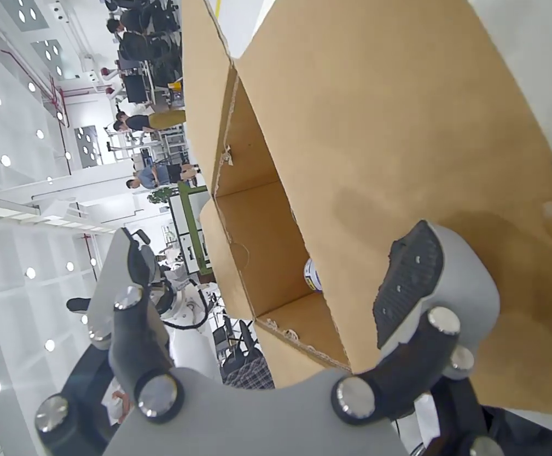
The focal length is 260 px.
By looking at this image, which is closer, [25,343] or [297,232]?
[297,232]

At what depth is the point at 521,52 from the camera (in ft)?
0.505

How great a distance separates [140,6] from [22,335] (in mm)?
6655

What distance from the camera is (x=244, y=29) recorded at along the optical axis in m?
1.932

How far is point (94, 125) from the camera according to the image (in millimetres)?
6011

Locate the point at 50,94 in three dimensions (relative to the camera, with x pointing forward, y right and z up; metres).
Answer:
(5.723, -5.472, 3.200)

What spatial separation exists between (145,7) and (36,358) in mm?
7151

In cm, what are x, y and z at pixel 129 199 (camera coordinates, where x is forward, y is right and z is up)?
(663.6, -387.5, 73.1)

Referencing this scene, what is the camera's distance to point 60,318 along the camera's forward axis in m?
6.175

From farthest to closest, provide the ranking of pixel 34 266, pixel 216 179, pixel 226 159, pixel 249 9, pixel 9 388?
pixel 34 266
pixel 9 388
pixel 249 9
pixel 216 179
pixel 226 159

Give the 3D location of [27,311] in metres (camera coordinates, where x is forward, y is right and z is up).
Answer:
(5.347, -5.462, -1.842)

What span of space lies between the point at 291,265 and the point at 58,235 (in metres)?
8.486

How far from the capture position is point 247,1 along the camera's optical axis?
5.829 feet

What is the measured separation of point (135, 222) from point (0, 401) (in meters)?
4.418

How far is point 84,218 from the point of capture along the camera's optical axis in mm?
6561

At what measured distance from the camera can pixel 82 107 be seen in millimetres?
5852

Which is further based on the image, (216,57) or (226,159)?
(226,159)

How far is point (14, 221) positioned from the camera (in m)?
5.423

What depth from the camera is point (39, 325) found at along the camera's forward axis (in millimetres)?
5575

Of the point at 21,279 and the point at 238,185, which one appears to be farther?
the point at 21,279

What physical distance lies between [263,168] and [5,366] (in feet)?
23.726

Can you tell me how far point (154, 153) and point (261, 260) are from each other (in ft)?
20.763

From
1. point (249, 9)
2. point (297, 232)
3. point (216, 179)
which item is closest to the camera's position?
point (216, 179)
